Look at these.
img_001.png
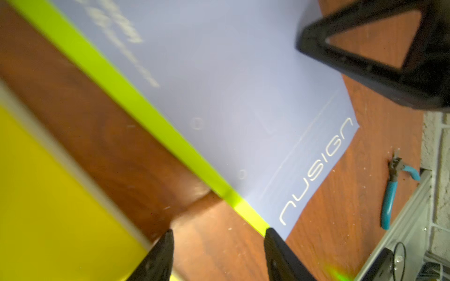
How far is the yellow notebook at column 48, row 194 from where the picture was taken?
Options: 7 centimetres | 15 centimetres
7 centimetres
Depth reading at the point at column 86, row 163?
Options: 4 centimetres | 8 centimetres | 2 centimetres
8 centimetres
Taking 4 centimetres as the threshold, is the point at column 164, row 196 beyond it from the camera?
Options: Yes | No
Yes
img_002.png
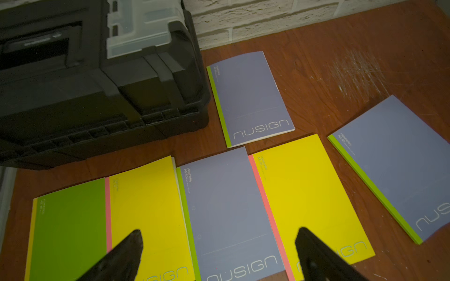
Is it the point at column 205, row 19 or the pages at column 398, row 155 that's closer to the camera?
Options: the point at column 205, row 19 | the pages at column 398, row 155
the pages at column 398, row 155
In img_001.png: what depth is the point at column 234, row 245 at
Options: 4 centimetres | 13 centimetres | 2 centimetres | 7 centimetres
13 centimetres
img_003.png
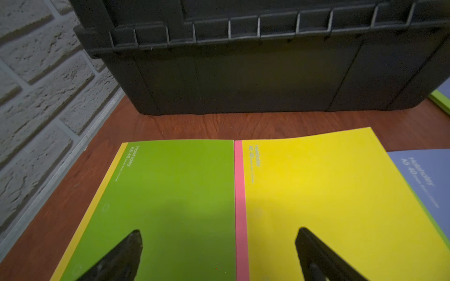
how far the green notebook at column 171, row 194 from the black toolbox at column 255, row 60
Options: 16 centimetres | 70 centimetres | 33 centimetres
16 centimetres
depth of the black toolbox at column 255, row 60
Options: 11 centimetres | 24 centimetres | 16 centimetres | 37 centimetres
16 centimetres
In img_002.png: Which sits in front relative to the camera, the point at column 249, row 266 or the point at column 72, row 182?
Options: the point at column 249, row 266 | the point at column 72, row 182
the point at column 249, row 266
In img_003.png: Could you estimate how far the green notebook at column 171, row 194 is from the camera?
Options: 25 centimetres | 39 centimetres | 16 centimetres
16 centimetres
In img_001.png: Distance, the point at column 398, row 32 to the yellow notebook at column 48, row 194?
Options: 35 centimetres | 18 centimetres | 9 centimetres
35 centimetres
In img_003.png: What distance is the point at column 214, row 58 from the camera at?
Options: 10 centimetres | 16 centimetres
16 centimetres
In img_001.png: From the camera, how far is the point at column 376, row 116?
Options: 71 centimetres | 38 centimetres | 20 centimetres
20 centimetres
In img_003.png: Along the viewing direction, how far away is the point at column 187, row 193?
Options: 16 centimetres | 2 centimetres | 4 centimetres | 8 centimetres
16 centimetres
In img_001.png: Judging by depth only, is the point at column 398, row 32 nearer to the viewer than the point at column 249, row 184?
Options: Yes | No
No
